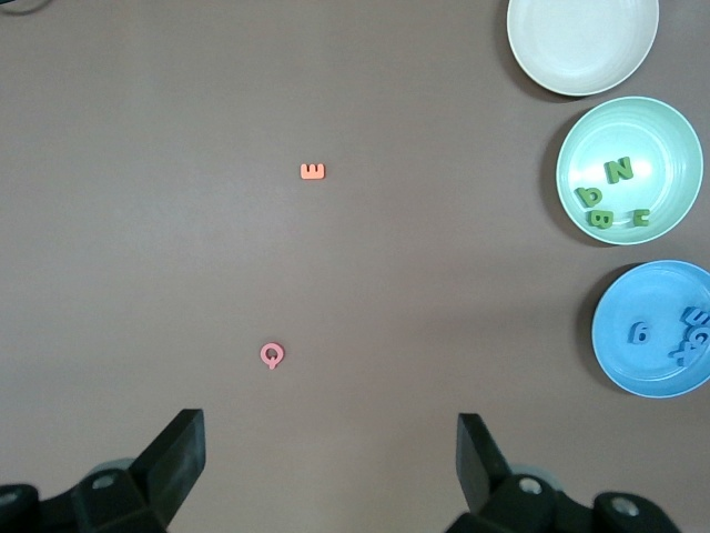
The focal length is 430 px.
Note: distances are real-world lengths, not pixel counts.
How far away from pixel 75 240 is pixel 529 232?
0.661 m

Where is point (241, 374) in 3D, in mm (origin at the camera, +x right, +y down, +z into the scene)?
(-175, 155, 642)

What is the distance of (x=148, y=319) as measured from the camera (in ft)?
2.089

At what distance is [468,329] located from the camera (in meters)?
0.629

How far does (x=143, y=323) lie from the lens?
637 millimetres

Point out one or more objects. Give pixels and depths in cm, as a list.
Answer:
- table (332, 445): 65.0 cm

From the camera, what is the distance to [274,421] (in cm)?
64.8

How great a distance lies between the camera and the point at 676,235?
2.004 feet

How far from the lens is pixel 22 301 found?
0.637m

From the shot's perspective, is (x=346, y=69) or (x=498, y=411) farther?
(x=498, y=411)

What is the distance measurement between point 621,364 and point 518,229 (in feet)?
0.814

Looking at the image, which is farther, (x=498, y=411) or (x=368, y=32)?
(x=498, y=411)

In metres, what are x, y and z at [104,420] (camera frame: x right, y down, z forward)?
(-0.388, 0.228, 0.653)

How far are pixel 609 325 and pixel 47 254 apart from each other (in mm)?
827

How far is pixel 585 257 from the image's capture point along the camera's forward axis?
24.24 inches

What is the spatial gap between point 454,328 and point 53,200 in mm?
614

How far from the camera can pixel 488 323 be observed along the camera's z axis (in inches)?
24.71
